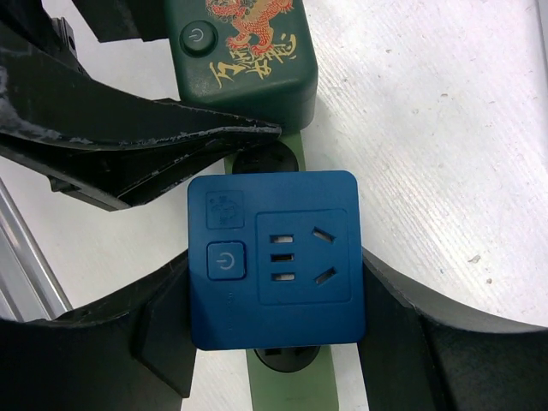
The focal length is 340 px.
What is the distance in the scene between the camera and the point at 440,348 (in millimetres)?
65

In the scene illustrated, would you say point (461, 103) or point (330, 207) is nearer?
point (330, 207)

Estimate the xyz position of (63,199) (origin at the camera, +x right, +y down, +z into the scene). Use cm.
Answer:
(-17.2, -0.9, 26.4)

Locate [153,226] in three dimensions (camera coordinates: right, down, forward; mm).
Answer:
(-93, 11, 247)

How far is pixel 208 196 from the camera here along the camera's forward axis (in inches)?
4.52

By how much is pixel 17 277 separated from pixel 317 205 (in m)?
0.283

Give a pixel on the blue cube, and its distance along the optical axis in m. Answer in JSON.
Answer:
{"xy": [276, 257], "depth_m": 0.114}

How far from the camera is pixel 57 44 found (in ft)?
0.417

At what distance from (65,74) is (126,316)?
0.060 meters

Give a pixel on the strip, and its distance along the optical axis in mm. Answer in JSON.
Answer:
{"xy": [295, 389], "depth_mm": 152}

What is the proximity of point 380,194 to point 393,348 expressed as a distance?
0.134 metres

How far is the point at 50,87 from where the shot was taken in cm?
7.5

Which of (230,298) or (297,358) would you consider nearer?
(230,298)

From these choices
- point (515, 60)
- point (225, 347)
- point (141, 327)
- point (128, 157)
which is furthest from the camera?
point (515, 60)

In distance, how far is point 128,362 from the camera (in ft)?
0.223

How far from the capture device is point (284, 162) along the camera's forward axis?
0.165 metres

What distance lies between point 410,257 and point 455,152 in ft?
0.226

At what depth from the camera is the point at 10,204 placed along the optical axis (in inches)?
10.80

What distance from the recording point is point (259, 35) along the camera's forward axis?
13.2 cm
